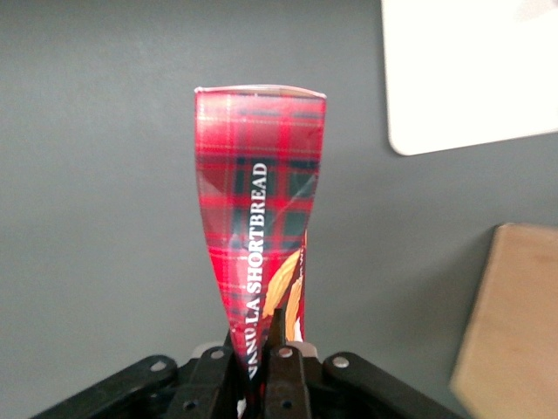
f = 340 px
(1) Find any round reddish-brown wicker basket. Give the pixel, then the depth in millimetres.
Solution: No round reddish-brown wicker basket in view, so I can't say.
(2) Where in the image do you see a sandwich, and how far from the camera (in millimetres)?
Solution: The camera can't see the sandwich from here.
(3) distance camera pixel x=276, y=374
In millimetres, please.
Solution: Somewhere near 101 millimeters.
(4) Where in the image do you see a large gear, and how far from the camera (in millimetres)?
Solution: I'd need a view that shows the large gear, and this one doesn't.
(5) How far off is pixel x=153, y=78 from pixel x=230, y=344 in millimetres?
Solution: My estimate is 459 millimeters.
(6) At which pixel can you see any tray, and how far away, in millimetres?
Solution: x=472, y=79, 532 millimeters
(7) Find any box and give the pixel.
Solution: x=261, y=219
